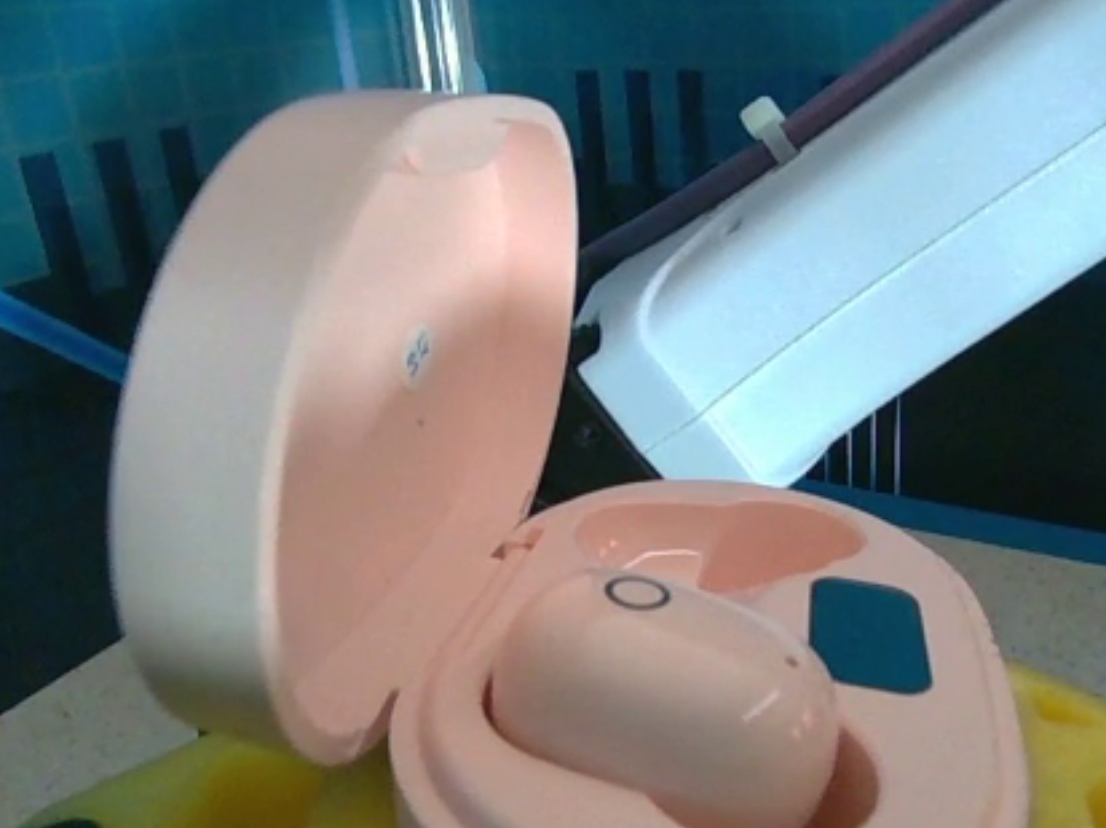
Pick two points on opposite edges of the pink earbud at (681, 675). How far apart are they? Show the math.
True size ≈ 1.1 cm
Endpoints: (630, 785), (718, 599)
Size in the image = √((718 − 630)² + (785 − 599)²) = 206 px
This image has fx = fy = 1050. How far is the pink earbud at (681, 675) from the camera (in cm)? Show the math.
Distance from the camera = focal length × true size ÷ size in the image = 1050 × 1.1 ÷ 206 = 5.6 cm
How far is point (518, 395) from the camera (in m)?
0.095
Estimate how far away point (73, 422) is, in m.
0.604
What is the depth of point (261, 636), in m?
0.048
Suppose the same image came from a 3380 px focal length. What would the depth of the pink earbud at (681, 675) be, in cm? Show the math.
Distance from the camera = focal length × true size ÷ size in the image = 3380 × 1.1 ÷ 206 = 18.0 cm
